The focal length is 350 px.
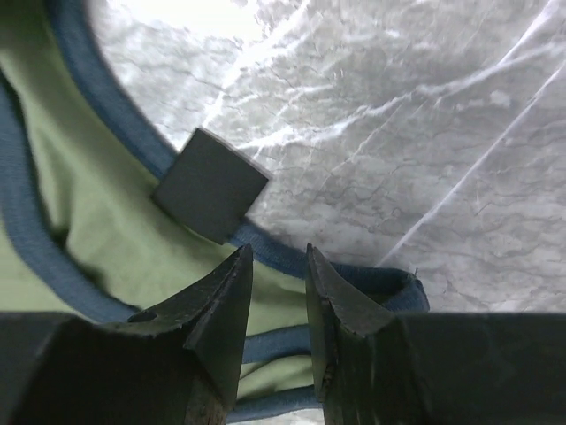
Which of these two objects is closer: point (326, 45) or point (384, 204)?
point (326, 45)

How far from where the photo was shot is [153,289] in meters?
0.184

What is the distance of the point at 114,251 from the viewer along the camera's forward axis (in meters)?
0.176

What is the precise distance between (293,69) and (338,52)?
19mm

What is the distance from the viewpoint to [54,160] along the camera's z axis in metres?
0.152

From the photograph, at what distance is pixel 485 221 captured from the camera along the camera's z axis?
6.35 inches

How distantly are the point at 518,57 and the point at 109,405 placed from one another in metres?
0.167

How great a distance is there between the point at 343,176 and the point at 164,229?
87 mm

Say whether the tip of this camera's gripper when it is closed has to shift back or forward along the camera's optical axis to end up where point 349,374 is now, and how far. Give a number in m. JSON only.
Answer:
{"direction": "back", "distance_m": 0.096}

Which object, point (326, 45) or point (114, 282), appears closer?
point (326, 45)

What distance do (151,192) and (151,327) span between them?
107mm

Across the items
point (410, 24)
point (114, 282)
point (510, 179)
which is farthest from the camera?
point (114, 282)

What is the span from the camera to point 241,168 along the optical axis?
0.509 feet

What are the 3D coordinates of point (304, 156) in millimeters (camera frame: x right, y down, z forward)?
(6, -24, 153)

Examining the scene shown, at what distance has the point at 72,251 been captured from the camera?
176 millimetres

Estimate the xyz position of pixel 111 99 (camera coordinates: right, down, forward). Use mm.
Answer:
(-76, -47, 147)

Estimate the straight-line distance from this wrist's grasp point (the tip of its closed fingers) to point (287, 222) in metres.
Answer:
0.021

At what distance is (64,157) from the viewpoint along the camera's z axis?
15.0cm

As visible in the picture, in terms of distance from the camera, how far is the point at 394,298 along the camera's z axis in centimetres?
15.9

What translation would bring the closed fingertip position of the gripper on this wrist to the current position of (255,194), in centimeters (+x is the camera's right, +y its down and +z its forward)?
(-1.1, -2.6, 1.0)

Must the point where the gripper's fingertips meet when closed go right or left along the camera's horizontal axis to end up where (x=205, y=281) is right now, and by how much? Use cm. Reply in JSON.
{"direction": "left", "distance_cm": 2.0}

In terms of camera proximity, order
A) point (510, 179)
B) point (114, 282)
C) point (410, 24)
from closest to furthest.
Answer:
1. point (410, 24)
2. point (510, 179)
3. point (114, 282)

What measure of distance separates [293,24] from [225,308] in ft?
0.355

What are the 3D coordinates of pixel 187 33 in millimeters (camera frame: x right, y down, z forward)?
(-41, -70, 137)

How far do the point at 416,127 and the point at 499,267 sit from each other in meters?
0.084

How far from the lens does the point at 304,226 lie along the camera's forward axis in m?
0.166

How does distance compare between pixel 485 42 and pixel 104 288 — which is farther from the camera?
pixel 104 288
